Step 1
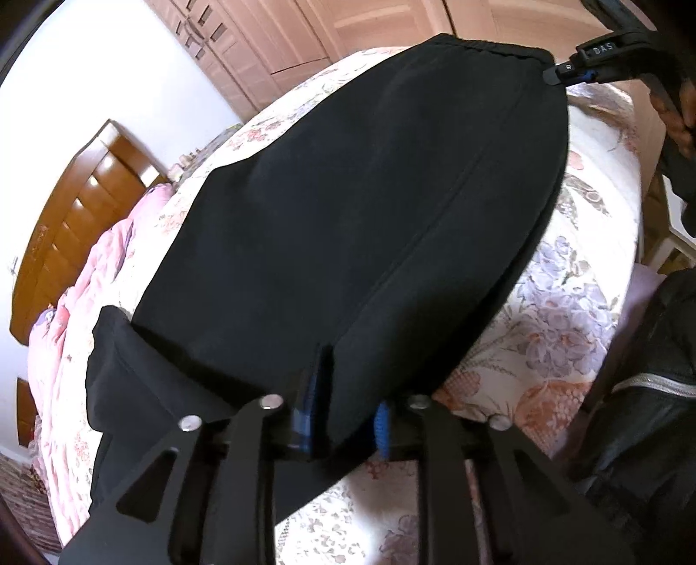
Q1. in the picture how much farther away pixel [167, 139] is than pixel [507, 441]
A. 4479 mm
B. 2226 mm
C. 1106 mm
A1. C

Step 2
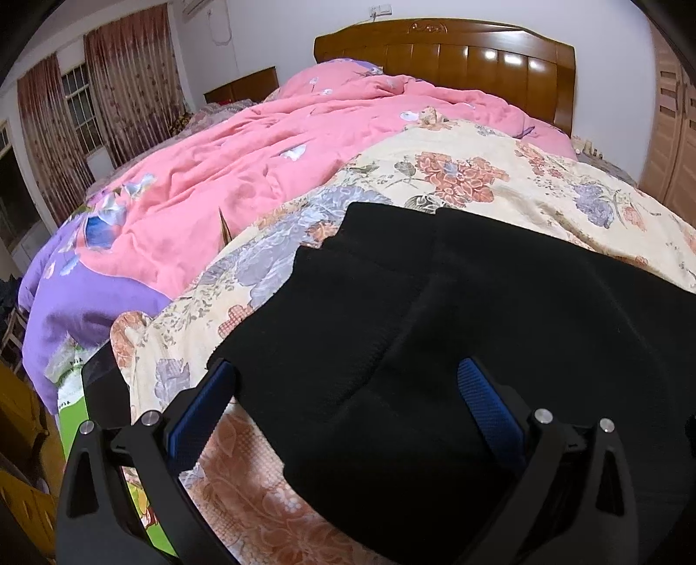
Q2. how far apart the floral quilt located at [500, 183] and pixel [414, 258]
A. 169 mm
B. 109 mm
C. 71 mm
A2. A

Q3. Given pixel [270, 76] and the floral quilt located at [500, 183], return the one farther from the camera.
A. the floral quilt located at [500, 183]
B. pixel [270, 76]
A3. B

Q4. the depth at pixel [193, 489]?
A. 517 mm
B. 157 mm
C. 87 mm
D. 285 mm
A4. C

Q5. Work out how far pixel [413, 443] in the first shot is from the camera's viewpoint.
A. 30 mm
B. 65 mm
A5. B

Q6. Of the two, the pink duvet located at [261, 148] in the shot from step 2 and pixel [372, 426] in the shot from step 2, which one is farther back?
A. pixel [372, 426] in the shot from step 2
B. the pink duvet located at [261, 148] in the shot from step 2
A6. B

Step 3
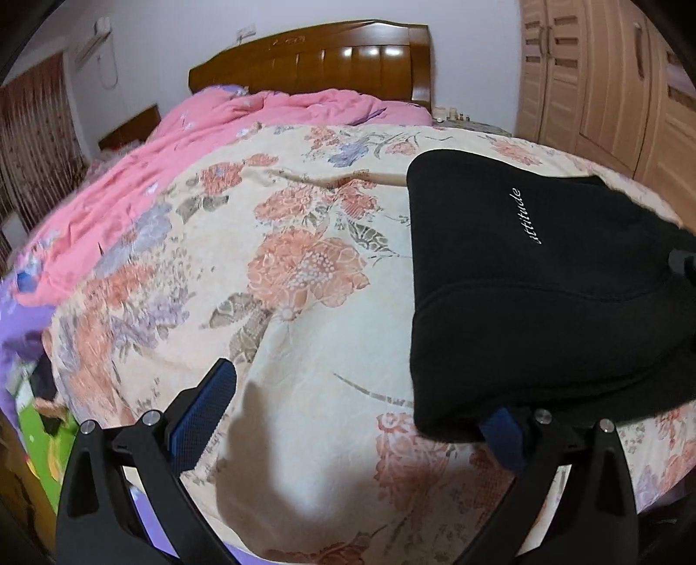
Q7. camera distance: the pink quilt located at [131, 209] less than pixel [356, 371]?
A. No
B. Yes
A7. A

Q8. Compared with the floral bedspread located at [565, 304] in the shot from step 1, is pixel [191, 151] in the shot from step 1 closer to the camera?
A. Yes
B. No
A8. B

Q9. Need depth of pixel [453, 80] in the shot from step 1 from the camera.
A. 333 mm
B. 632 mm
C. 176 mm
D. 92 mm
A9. C

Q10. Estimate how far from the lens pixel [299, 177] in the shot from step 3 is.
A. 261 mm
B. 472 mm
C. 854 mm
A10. A

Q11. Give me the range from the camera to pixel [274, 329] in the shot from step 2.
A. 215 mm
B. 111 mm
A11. B

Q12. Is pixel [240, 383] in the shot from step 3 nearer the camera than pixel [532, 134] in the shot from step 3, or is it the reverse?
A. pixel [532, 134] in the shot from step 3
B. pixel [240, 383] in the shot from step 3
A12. B

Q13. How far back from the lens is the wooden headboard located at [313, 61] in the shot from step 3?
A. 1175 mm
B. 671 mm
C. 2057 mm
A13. A

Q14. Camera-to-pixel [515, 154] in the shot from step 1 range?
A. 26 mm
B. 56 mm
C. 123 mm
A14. C

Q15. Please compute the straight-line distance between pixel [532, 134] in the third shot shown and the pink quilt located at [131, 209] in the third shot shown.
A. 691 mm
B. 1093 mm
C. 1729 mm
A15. C

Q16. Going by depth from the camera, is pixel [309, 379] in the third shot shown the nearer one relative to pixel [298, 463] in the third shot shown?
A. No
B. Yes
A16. A

